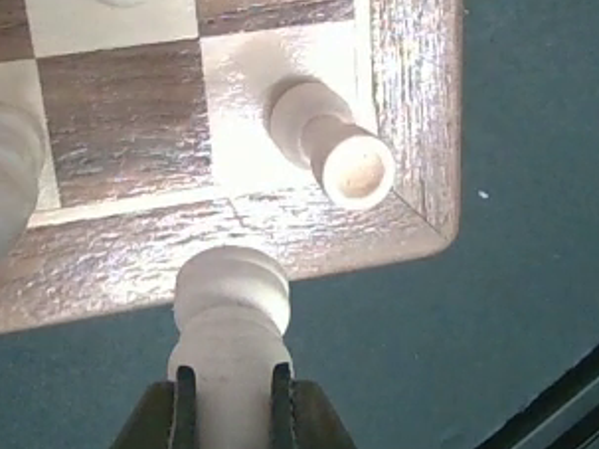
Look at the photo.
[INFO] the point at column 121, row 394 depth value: 0.196 m
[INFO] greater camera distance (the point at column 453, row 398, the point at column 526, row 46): the point at column 453, row 398
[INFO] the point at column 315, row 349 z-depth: 0.207 m
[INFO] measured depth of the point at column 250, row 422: 0.088 m
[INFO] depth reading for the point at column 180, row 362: 0.097 m
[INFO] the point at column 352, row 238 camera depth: 0.169 m
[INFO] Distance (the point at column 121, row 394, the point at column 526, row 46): 0.132 m
